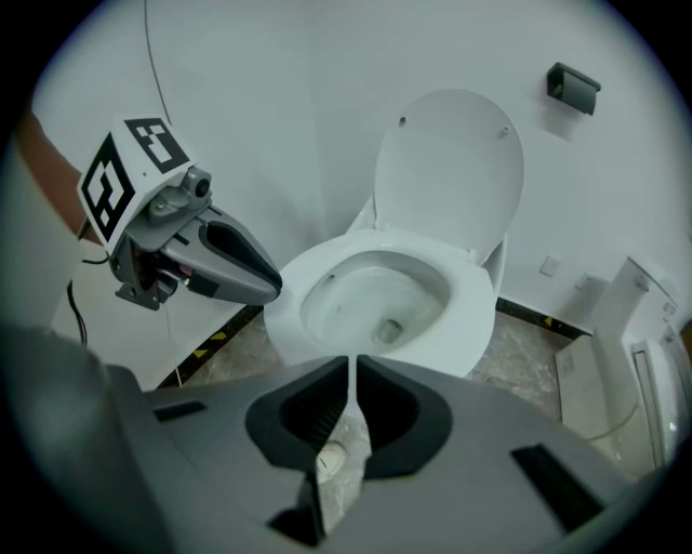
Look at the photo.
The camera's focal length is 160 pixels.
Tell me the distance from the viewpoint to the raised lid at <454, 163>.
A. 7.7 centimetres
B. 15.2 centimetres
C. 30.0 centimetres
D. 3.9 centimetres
C
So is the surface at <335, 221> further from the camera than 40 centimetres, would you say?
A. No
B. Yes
B
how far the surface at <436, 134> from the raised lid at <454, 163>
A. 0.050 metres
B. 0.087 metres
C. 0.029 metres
B
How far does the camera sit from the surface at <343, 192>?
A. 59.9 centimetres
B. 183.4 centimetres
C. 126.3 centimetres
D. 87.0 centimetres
D
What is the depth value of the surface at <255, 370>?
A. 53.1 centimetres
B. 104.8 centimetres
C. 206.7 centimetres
A
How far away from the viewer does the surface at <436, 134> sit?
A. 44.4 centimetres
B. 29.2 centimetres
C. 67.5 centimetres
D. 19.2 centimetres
B
